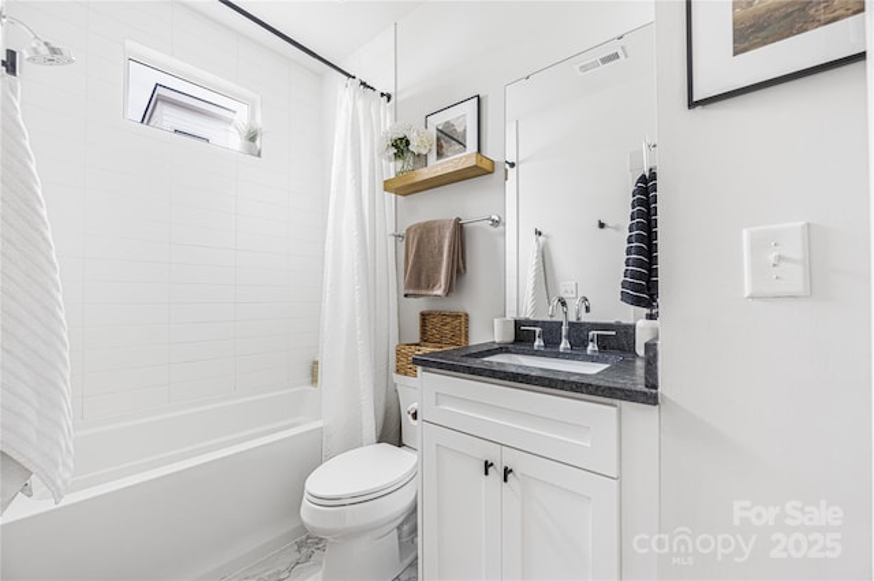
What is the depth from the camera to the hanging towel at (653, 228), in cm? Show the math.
Opposite edges: (651, 168), (655, 305)
Actual span across the view ≈ 37.0 cm
Span in the image = sqrt((655 - 651)^2 + (305 - 168)^2) = 137 px
Focal length ≈ 380 px
Depth = focal length * actual span / span in the image = 380 * 37.0 / 137 = 102.6 cm
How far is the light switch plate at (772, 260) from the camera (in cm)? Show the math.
Opposite edges: (776, 224), (776, 297)
Actual span across the view ≈ 12.4 cm
Span in the image = 297 - 224 = 73 px
Depth = focal length * actual span / span in the image = 380 * 12.4 / 73 = 64.5 cm
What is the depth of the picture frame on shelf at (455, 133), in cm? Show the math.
Opposite edges: (479, 95), (428, 162)
Actual span across the view ≈ 41.1 cm
Span in the image = sqrt((479 - 428)^2 + (162 - 95)^2) = 84 px
Depth = focal length * actual span / span in the image = 380 * 41.1 / 84 = 185.9 cm
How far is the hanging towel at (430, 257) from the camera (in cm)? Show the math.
Opposite edges: (434, 219), (434, 296)
Actual span across the view ≈ 37.4 cm
Span in the image = 296 - 219 = 77 px
Depth = focal length * actual span / span in the image = 380 * 37.4 / 77 = 184.6 cm
